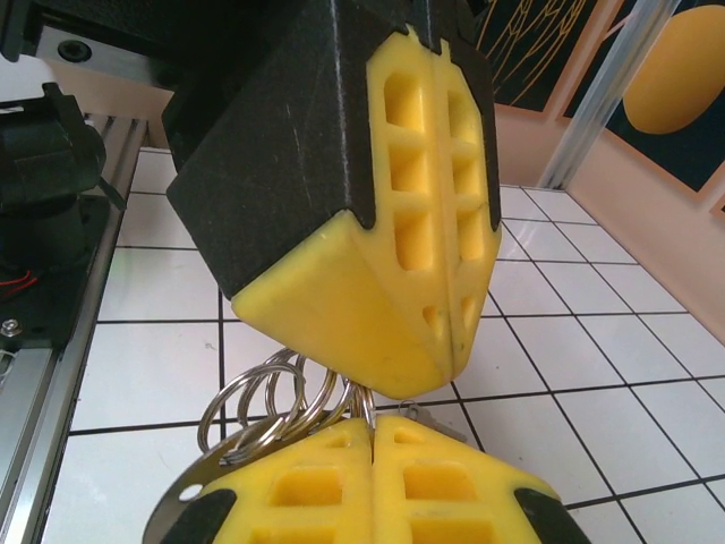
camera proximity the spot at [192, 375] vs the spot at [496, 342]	spot at [192, 375]
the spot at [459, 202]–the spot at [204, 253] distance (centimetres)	5
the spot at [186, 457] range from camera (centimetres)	30
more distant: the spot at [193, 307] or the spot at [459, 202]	spot at [193, 307]
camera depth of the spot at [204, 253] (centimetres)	9
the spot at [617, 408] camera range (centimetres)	43
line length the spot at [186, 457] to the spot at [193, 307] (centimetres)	14
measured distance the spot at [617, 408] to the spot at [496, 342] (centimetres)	13
